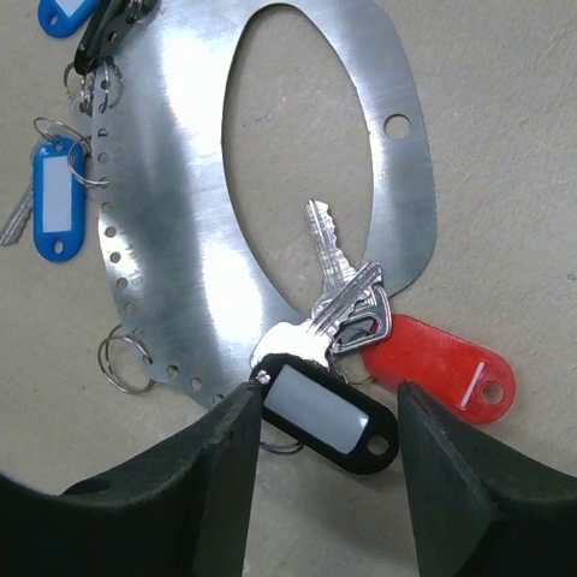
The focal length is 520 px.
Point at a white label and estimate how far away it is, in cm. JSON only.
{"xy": [55, 210], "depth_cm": 20.0}
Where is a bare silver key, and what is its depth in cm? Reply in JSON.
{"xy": [17, 221], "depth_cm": 20.9}
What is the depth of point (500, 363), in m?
0.155
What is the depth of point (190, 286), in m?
0.184
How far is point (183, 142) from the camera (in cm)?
19.0
